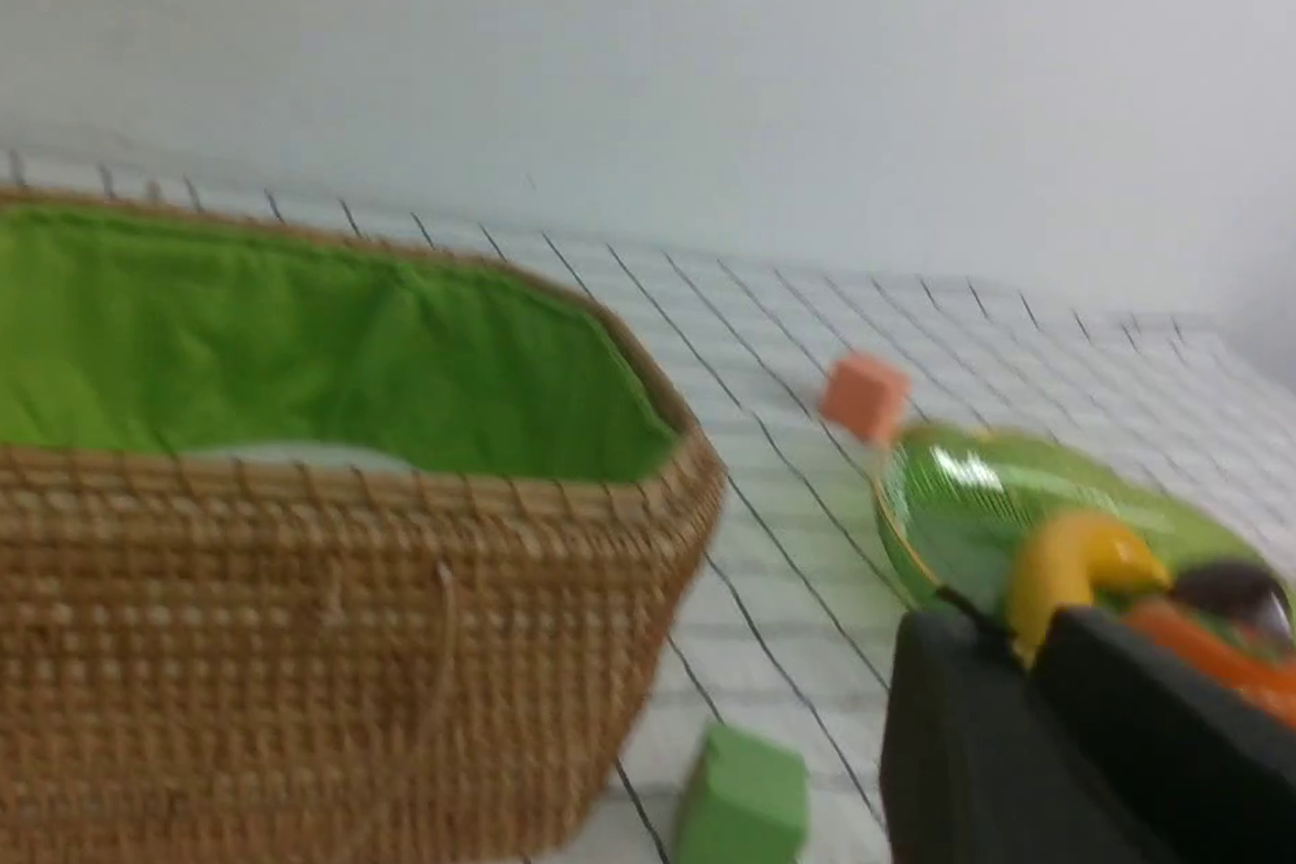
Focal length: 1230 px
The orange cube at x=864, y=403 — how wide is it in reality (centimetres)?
4.6 centimetres
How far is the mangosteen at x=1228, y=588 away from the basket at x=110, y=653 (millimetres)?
471 millimetres
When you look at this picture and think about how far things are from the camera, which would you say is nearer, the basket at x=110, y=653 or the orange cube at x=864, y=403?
the basket
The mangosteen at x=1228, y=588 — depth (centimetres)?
54.0 centimetres
